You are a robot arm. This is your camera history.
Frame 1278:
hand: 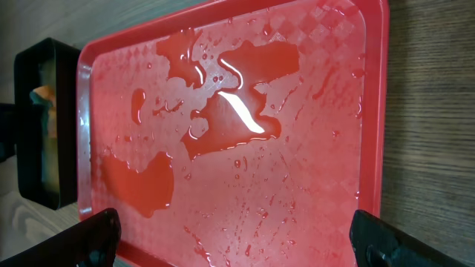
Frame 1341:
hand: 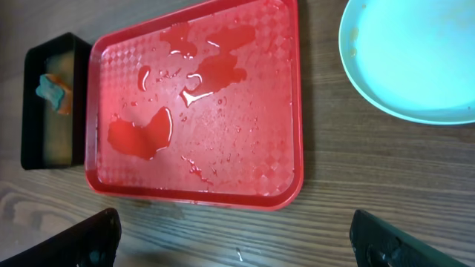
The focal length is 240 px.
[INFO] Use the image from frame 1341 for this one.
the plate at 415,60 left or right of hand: Right
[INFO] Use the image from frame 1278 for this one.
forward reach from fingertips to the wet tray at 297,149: 10.2 cm
